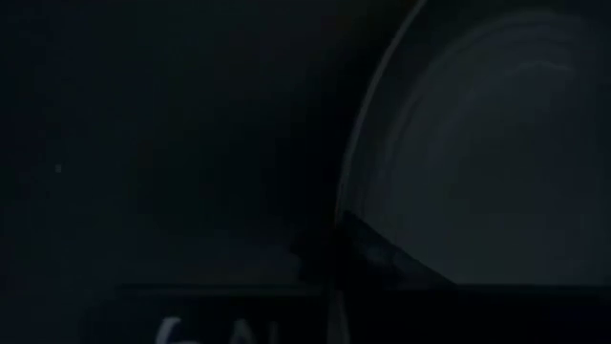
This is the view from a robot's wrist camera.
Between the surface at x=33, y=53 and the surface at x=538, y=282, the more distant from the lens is the surface at x=538, y=282.
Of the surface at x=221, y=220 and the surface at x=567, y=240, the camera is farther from the surface at x=567, y=240.
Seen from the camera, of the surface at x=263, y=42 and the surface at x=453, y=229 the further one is the surface at x=453, y=229.
